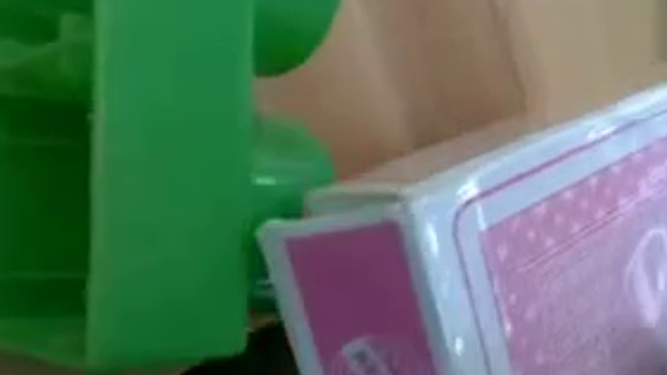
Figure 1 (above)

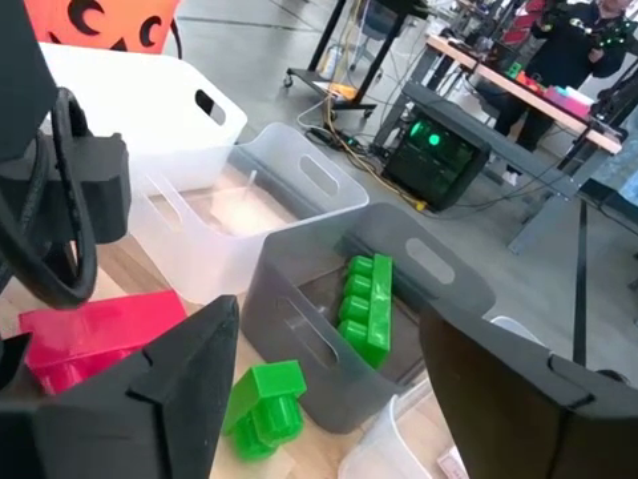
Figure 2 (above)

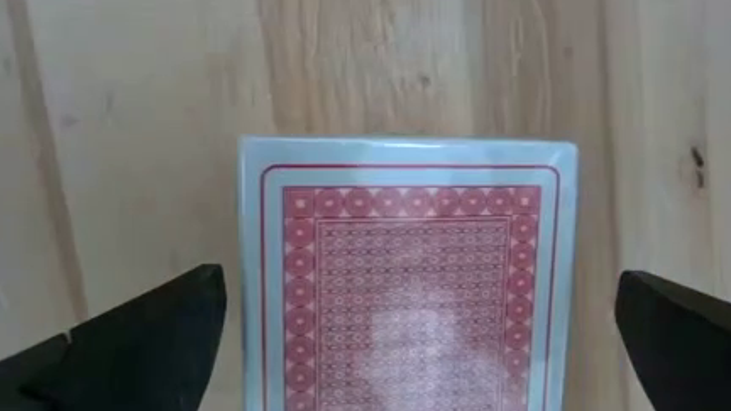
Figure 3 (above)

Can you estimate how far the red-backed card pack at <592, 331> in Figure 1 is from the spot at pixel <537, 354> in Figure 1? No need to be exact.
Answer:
About 0.01 m, straight-line.
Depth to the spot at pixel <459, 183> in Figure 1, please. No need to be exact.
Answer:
Maybe 0.08 m.
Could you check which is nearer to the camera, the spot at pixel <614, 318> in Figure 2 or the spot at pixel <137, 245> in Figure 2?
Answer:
Closer: the spot at pixel <137, 245> in Figure 2
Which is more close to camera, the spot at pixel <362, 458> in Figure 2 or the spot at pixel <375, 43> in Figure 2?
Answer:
That would be the spot at pixel <362, 458> in Figure 2.
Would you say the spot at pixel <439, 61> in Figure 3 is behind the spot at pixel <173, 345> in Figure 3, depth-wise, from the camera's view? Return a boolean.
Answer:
True
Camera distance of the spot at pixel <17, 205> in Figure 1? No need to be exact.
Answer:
Depth: 0.09 m.
